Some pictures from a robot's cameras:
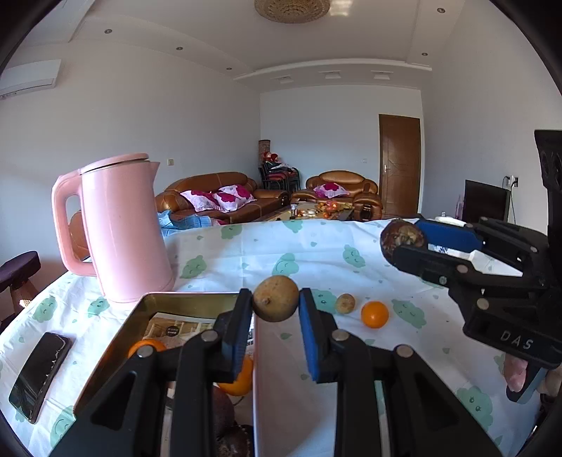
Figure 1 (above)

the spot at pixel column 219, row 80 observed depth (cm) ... 297
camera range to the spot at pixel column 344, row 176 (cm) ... 367
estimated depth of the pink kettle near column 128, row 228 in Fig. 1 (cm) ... 25
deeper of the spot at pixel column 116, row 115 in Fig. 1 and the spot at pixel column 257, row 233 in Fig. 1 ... spot at pixel column 116, row 115 in Fig. 1
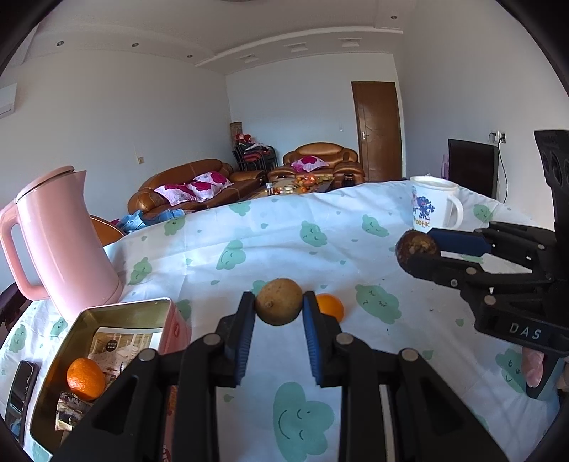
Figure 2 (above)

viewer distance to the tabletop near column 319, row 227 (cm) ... 39
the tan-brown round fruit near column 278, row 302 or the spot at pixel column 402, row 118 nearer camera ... tan-brown round fruit near column 278, row 302
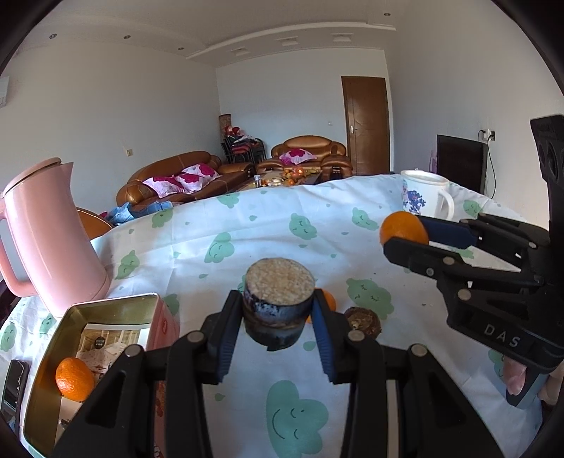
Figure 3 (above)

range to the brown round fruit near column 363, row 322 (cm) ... 16
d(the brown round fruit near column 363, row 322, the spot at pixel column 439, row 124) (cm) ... 289
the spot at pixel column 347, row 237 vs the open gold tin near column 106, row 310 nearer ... open gold tin near column 106, row 310
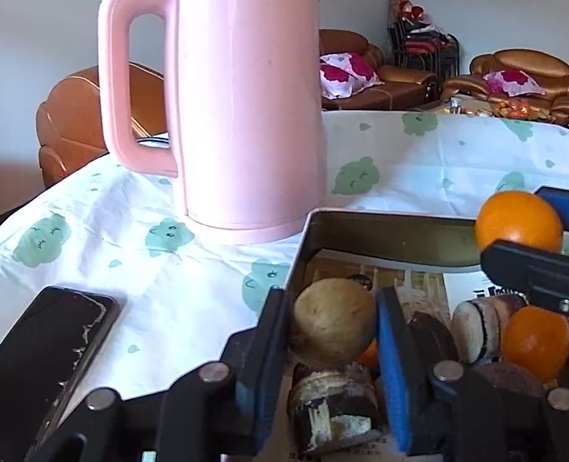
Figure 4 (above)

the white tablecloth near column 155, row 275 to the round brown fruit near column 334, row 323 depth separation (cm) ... 17
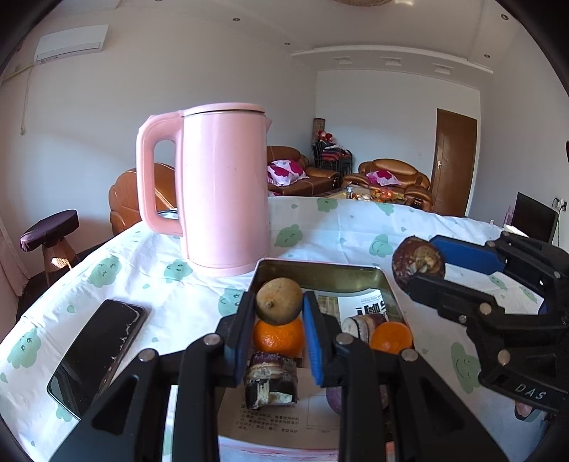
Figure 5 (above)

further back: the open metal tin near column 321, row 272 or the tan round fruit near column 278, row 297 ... open metal tin
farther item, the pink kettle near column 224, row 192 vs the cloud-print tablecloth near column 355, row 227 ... cloud-print tablecloth
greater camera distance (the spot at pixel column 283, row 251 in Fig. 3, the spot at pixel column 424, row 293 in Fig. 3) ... spot at pixel column 283, row 251 in Fig. 3
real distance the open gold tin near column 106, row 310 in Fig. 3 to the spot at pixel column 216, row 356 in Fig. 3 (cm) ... 21
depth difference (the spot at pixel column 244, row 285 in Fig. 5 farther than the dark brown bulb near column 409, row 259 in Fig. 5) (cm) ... 17
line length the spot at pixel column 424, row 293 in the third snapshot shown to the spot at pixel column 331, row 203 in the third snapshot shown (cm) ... 24
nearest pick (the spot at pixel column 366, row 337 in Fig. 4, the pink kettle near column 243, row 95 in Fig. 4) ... spot at pixel column 366, row 337 in Fig. 4
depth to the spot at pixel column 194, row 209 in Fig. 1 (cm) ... 228
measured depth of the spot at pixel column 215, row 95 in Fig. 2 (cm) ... 350
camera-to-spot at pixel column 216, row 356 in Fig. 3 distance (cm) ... 7
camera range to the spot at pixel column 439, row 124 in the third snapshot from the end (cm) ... 176
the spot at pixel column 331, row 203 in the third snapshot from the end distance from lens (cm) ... 39
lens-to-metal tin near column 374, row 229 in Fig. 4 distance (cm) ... 26
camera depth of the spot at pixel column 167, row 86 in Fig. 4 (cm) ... 27
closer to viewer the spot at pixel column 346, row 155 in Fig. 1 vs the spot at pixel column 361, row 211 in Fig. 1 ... spot at pixel column 361, row 211 in Fig. 1
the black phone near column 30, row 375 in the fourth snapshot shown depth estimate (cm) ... 18
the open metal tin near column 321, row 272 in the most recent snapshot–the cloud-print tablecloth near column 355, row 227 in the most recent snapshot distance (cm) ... 19
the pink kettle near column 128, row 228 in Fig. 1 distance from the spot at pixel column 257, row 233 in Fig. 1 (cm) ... 25
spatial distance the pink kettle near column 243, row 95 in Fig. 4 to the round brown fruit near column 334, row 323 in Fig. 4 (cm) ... 21
